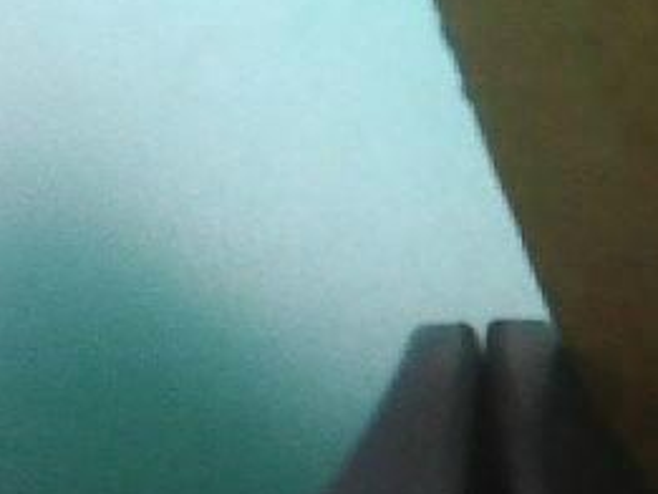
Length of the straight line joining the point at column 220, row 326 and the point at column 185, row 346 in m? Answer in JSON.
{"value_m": 0.014}
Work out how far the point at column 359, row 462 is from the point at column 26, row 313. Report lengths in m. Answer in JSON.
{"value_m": 0.283}
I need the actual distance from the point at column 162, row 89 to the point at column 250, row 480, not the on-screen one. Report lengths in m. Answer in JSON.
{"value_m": 0.128}
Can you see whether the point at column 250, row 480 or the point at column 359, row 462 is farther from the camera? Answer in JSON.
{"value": "point at column 250, row 480"}
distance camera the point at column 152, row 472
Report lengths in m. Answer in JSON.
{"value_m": 0.365}
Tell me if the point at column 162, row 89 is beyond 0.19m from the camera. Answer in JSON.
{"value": true}
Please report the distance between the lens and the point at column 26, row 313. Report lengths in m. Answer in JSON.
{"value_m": 0.363}
